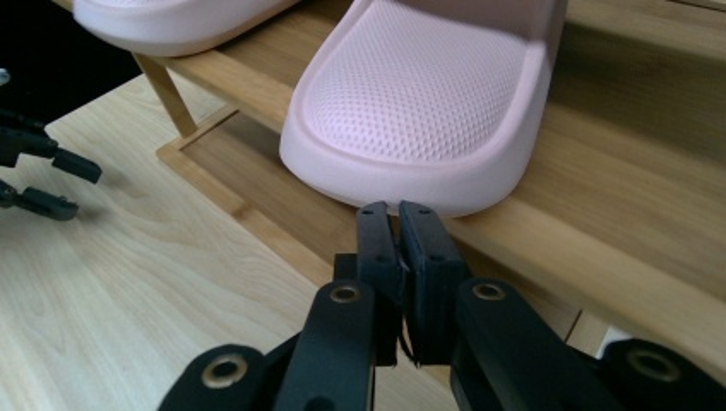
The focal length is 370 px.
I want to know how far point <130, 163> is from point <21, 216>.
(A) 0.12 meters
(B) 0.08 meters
A
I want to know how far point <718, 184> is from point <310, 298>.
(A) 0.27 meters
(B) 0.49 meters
A
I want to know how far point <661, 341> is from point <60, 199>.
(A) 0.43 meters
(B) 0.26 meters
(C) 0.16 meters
A
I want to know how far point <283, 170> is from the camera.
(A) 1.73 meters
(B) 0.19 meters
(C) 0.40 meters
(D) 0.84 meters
C
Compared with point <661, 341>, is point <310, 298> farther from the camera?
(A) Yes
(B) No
A
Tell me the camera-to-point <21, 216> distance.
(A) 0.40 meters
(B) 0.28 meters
A
